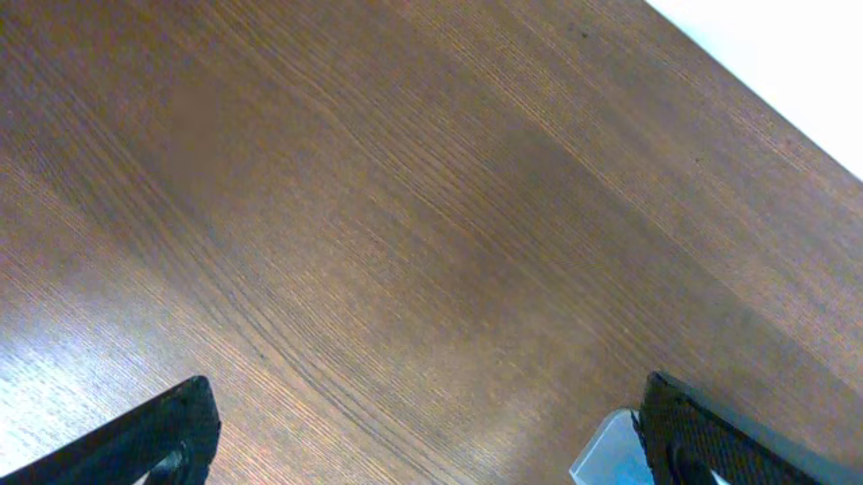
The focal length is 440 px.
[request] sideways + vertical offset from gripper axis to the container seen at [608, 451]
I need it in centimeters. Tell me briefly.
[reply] That's 13.4cm right and 21.7cm down.
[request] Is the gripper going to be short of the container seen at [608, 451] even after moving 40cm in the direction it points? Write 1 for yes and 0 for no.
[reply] 0
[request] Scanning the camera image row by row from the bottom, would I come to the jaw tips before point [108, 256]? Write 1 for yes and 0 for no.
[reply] 1.
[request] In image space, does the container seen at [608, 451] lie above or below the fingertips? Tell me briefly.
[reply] The container seen at [608, 451] appears below the fingertips in the image.
